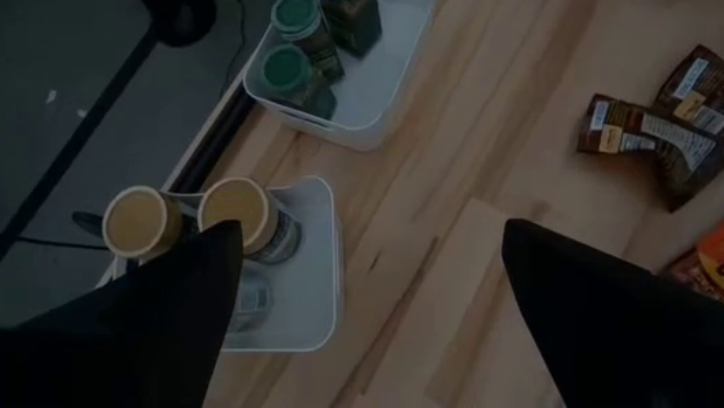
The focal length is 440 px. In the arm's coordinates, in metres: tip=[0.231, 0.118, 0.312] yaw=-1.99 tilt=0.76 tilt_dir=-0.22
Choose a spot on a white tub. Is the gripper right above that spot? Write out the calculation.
White tub: at (307, 274)
Where the gripper would land: (416, 320)
Error right in the picture ≈ -0.097 m
Error up in the picture ≈ 0.040 m
Picture right, in the arm's axes = (cos(yaw), sin(yaw)) = (cos(-1.99), sin(-1.99)) = (-0.407, -0.913)
Picture up, in the arm's axes = (-sin(yaw), cos(yaw)) = (0.913, -0.407)
Move = error right · picture right + error up · picture up = -0.097 · (-0.407, -0.913) + 0.040 · (0.913, -0.407) = (0.076, 0.072) m
Goal = tip + move = (0.231, 0.118) + (0.076, 0.072) = (0.307, 0.190) m
Distance to move = √(0.076² + 0.072²) = 0.105 m
Lined up (within 0.02 m)? 0.105 ≥ 0.02, so no
